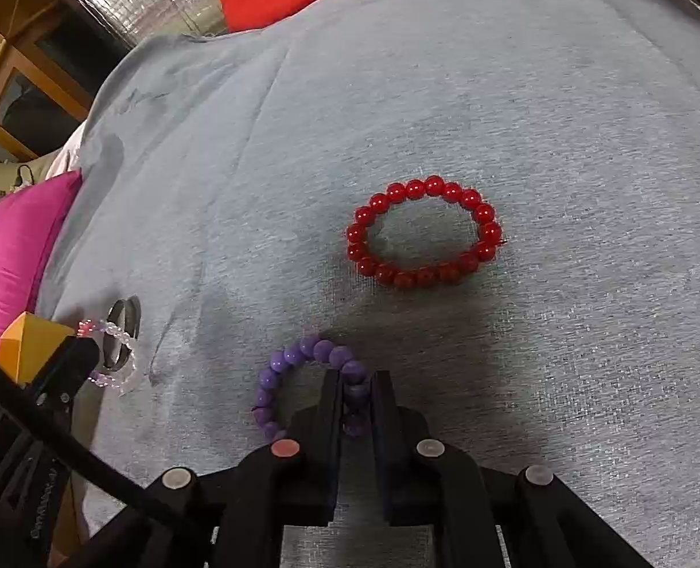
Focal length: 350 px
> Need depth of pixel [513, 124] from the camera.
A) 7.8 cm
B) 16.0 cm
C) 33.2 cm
B
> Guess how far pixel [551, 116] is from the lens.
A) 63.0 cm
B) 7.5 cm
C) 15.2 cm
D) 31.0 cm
C
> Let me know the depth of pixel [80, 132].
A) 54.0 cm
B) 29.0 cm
A
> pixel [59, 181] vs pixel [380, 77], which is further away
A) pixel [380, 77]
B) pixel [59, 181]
B
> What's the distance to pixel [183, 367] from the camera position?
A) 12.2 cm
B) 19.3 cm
B
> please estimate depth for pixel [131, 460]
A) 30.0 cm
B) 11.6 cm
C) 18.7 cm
C
